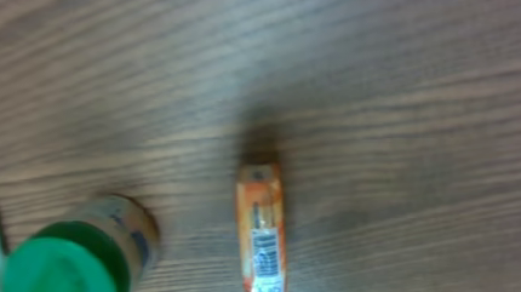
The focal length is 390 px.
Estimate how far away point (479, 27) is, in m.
0.22
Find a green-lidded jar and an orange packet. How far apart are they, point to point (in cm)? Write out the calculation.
Green-lidded jar: pixel (75, 270), depth: about 20.1 cm
Orange packet: pixel (258, 185), depth: about 21.0 cm
Offset across the image: about 10.4 cm
Depth offset = 21.0 - 20.1 = 0.9 cm
Distance = sqrt(offset across the image^2 + depth offset^2) = sqrt(10.4^2 + 0.9^2) = 10.4 cm
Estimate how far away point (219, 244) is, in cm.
27.9
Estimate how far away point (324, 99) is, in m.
0.24
